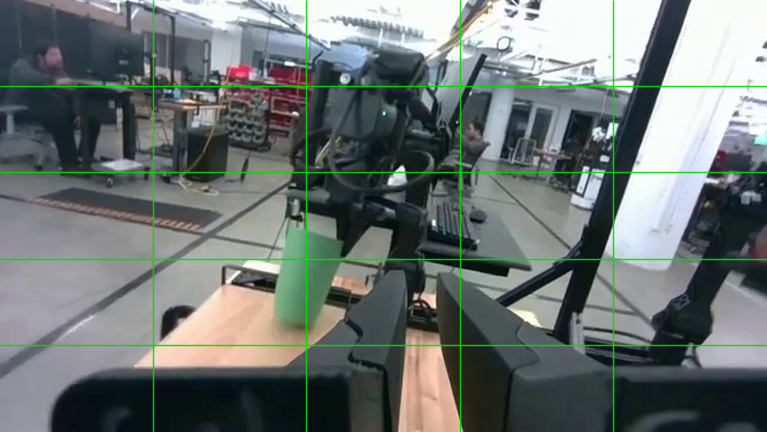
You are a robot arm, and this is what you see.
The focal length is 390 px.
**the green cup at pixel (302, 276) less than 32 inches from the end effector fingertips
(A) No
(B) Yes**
B

